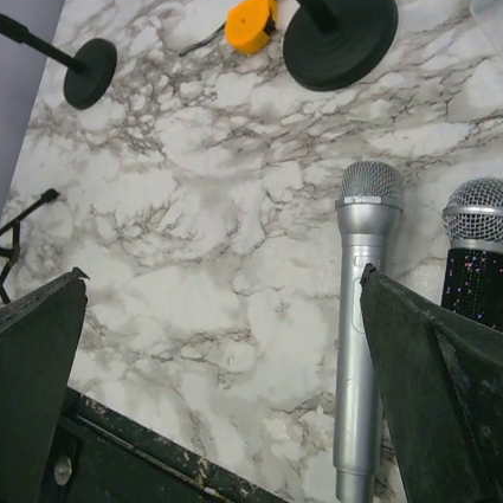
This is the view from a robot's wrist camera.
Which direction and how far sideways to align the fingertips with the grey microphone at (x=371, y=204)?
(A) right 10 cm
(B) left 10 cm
A
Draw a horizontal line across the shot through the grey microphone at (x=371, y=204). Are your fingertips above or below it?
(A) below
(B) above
A
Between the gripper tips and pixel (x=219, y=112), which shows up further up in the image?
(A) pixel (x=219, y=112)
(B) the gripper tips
A
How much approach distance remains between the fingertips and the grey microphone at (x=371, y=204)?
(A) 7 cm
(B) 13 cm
B
